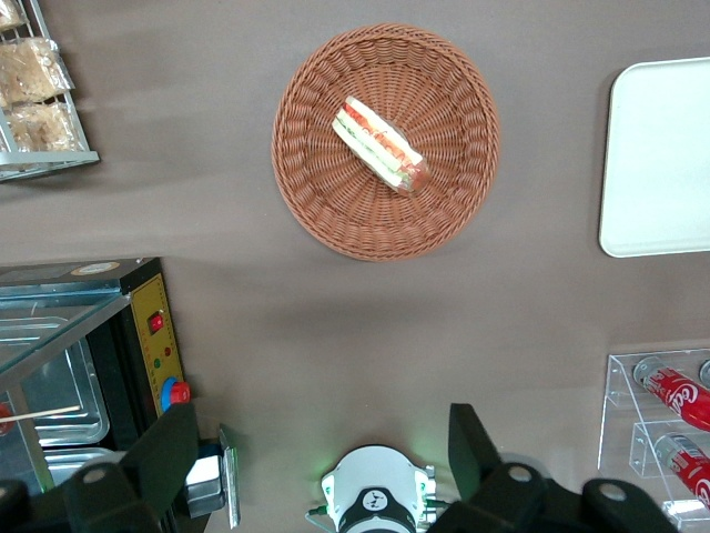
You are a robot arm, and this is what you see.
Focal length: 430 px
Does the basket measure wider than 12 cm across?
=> Yes.
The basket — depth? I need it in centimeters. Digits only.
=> 56.2
